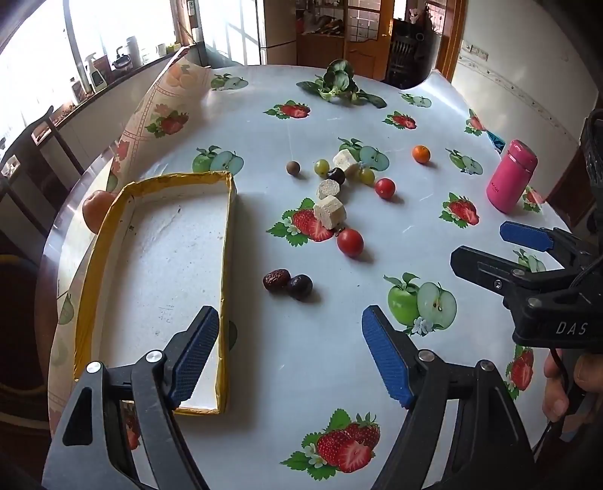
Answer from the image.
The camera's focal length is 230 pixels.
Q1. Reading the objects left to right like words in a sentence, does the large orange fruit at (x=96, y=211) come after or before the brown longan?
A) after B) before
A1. B)

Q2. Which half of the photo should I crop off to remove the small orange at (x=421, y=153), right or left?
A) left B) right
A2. B)

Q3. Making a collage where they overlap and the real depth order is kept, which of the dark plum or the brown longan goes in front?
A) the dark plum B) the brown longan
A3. A)

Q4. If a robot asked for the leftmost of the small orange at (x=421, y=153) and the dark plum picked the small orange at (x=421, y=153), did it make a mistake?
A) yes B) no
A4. A)

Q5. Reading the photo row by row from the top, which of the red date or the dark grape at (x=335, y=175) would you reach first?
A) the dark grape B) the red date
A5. A)

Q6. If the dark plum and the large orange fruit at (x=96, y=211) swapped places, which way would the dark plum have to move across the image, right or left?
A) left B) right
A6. A)

